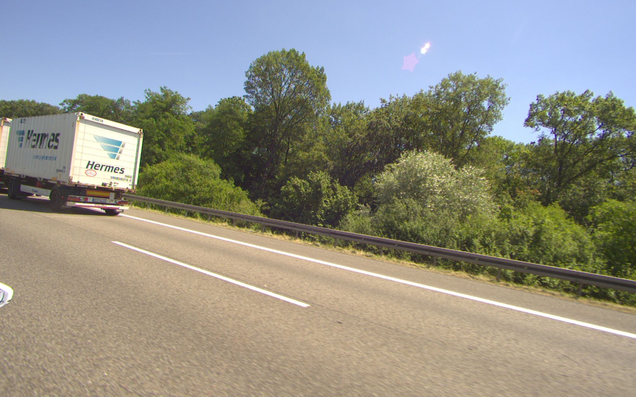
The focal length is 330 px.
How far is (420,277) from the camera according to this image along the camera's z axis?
9.11 metres

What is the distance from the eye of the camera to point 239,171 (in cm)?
5469

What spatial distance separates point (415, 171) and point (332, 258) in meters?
9.21

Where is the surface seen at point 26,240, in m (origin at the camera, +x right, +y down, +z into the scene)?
(-6.37, 0.69, 7.12)

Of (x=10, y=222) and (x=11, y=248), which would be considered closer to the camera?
(x=11, y=248)

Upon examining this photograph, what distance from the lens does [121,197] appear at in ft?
43.3

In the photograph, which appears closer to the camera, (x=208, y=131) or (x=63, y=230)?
(x=63, y=230)

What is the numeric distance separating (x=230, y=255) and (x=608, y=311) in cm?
940

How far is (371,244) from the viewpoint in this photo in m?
12.3

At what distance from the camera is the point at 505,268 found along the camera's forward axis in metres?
9.92

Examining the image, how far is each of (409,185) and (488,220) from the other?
418 cm

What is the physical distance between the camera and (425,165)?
56.4ft

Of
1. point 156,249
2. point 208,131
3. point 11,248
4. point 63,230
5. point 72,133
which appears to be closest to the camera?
point 11,248

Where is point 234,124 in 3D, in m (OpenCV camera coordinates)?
(-14.22, -13.32, 54.59)

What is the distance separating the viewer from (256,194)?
4616cm

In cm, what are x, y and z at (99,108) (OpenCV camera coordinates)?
(-4990, -2177, 7427)

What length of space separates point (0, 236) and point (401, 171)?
652 inches

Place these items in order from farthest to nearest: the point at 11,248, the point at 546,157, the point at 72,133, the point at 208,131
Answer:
the point at 208,131
the point at 546,157
the point at 72,133
the point at 11,248

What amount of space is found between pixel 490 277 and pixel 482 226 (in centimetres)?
367

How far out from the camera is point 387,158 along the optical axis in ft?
140

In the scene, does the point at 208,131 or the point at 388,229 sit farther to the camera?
the point at 208,131

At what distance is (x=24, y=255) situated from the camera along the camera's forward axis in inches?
229

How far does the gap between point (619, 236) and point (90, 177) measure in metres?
19.5
